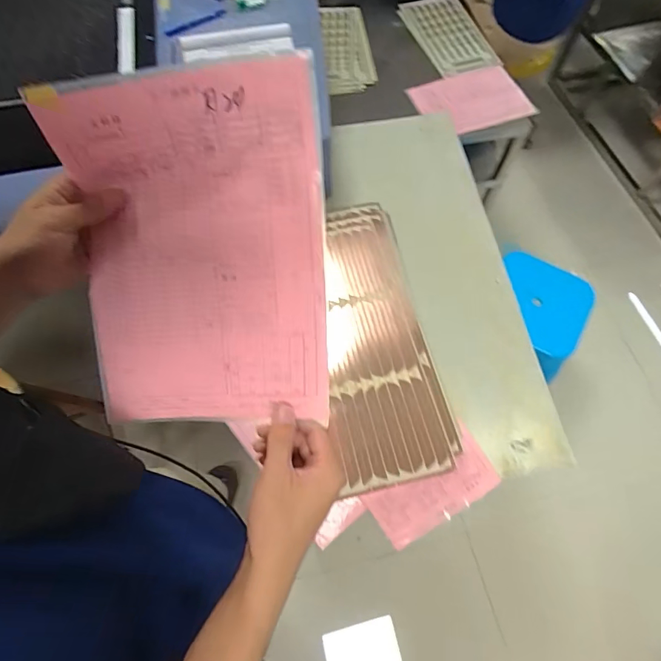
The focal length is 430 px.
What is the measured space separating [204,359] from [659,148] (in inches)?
97.49

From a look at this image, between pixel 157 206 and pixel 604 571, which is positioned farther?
pixel 604 571

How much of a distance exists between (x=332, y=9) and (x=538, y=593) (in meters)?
2.022

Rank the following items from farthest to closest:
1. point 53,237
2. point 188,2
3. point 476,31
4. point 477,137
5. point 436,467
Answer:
point 476,31 > point 477,137 > point 188,2 > point 436,467 > point 53,237

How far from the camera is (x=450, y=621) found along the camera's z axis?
1.501m

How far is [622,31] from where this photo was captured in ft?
6.656

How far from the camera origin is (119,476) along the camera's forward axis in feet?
1.016

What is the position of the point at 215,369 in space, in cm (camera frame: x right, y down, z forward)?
(-10.6, 3.5, 40.0)

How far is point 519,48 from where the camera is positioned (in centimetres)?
160.9

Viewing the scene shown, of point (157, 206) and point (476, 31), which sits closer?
point (157, 206)

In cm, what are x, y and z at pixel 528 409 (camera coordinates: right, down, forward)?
(36.0, 14.4, 79.1)

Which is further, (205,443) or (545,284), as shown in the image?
(205,443)

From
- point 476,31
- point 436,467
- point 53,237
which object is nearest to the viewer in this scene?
point 53,237

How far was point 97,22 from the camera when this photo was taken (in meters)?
0.937

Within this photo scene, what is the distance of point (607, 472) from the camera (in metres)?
1.507

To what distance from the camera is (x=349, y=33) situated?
135.5cm

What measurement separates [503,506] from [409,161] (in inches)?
50.58

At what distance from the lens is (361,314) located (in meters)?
0.795

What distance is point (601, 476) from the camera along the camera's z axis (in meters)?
1.509

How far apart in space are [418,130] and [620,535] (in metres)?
1.395

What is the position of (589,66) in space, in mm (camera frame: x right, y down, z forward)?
(1339, -1364, 2246)

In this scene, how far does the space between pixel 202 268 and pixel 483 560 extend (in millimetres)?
1642

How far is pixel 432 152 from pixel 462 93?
33.4cm
